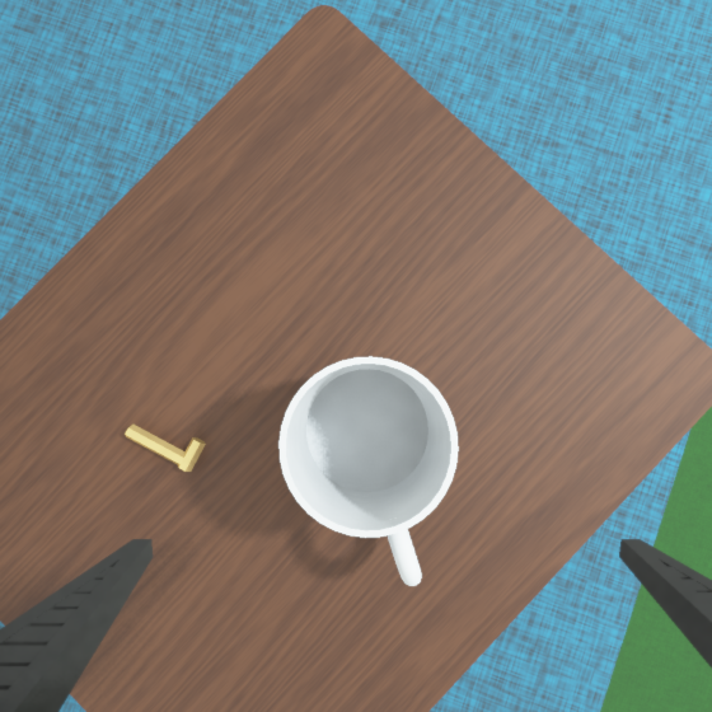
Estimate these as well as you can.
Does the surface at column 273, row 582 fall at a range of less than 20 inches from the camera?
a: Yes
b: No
a

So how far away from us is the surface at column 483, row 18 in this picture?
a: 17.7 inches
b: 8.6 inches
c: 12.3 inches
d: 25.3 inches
c

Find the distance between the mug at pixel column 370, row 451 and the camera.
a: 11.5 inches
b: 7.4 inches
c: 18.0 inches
a

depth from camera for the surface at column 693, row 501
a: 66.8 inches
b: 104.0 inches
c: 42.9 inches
c

